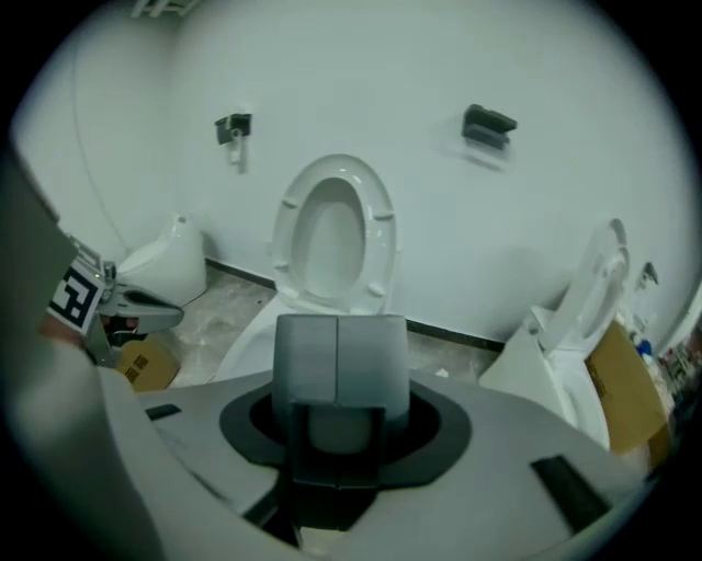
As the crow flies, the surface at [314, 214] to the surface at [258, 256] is 76.8 cm.
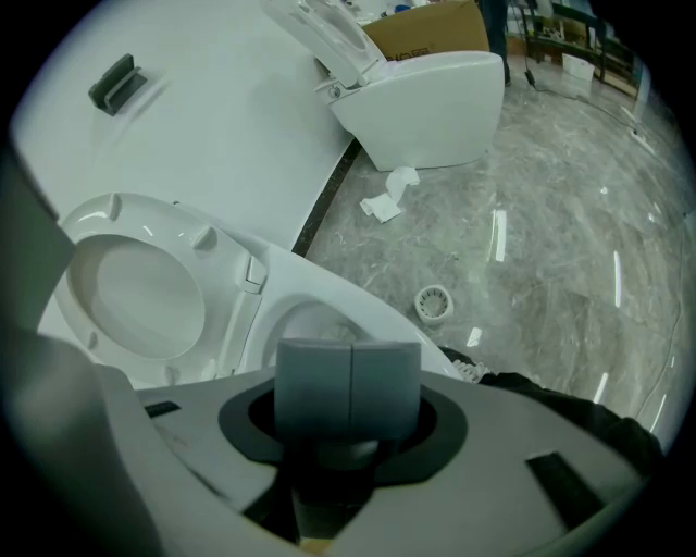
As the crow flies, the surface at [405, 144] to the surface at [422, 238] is 40.6 cm.
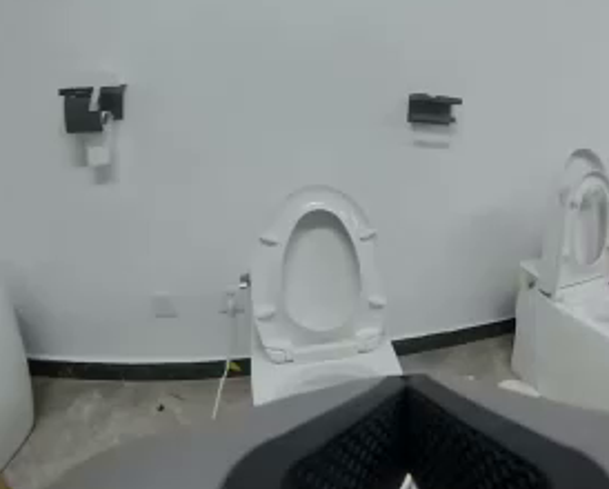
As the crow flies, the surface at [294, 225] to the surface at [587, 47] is 146.8 cm.
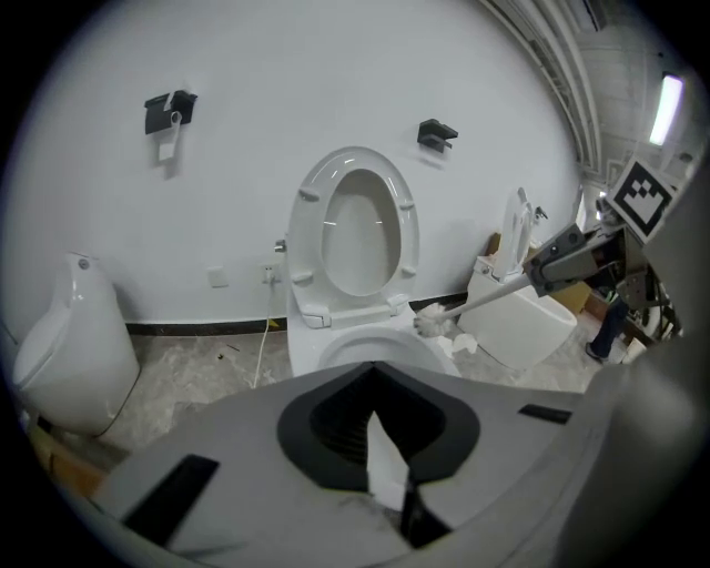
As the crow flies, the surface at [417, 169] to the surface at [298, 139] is 52.5 cm.
